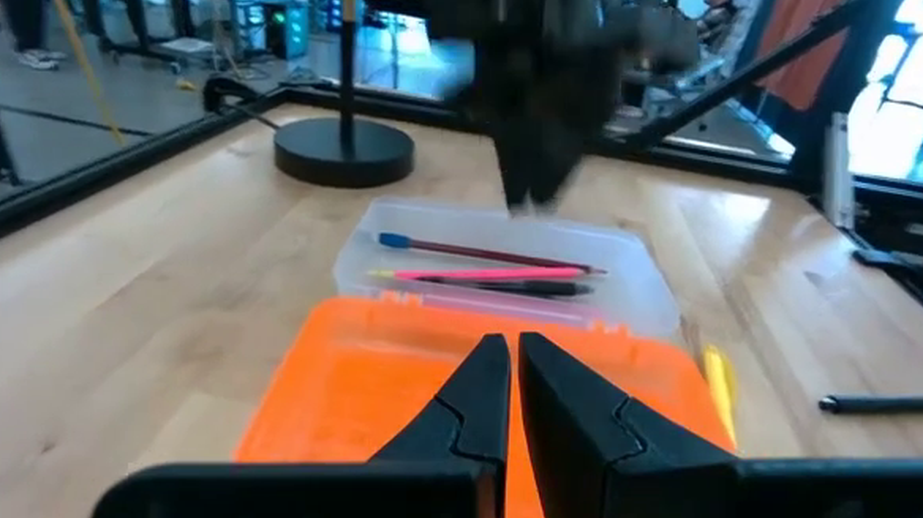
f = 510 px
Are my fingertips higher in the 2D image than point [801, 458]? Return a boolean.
True.
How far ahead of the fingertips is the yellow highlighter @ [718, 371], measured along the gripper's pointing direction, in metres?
Roughly 0.186 m ahead of the tips.
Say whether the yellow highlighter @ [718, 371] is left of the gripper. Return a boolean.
false
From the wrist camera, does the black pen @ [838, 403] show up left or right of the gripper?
I'm going with right.
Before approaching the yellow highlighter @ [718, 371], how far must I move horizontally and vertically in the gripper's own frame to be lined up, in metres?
Go 0.154 m right and 0.124 m down.
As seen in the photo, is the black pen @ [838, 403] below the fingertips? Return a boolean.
True.
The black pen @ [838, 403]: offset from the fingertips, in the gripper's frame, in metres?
Shift 0.227 m right, 0.139 m down and 0.173 m forward.
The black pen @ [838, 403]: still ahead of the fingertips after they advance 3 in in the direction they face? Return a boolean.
true
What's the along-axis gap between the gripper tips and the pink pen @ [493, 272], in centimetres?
Still 26.7 cm.
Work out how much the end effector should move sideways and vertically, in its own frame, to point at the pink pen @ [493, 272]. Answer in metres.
To line the gripper up with the pink pen @ [493, 272] in its own frame, it should move 0.014 m right and 0.087 m down.
